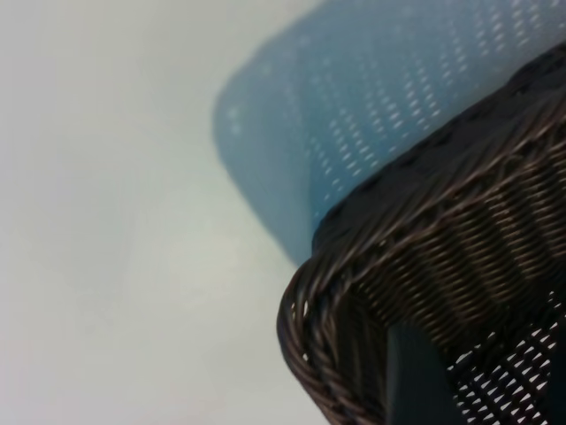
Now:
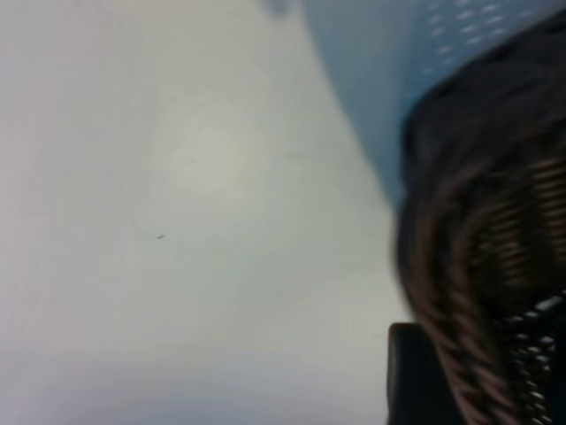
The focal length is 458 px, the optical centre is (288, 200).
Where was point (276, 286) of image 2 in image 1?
[245, 343]
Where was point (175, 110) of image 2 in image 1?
[145, 220]
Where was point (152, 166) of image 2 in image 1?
[133, 262]
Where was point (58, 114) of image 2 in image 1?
[61, 235]
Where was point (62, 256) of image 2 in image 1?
[71, 340]
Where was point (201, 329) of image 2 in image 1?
[188, 388]
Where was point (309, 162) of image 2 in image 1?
[252, 243]
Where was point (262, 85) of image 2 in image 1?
[206, 194]
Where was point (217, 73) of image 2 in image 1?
[172, 191]
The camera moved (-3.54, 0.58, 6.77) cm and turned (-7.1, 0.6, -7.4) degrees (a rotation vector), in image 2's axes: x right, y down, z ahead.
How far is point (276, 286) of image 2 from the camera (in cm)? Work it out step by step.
In image 1: (245, 343)
Lens distortion: small
Without the rotation = (245, 343) rotated by (7.1, -0.6, 7.4) degrees = (228, 276)
Parallax in x = 228 - 276 = -48 px
Pixels from centre = 228 - 288 = -60 px
Depth = (focal length * move right - pixels from centre * move ahead) / parallax = (458 * (-3.54) - (-60) * 6.77) / (-48) = (-1621.32 - (-406.2)) / (-48) = -1215.12 / (-48) = 25.3 cm
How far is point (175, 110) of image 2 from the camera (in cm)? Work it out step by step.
In image 1: (145, 220)
Lens distortion: small
Without the rotation = (145, 220) rotated by (7.1, -0.6, 7.4) degrees = (141, 144)
Parallax in x = 141 - 175 = -34 px
Pixels from centre = 141 - 288 = -147 px
Depth = (focal length * move right - pixels from centre * move ahead) / parallax = (458 * (-3.54) - (-147) * 6.77) / (-34) = (-1621.32 - (-995.19)) / (-34) = -626.13 / (-34) = 18.4 cm
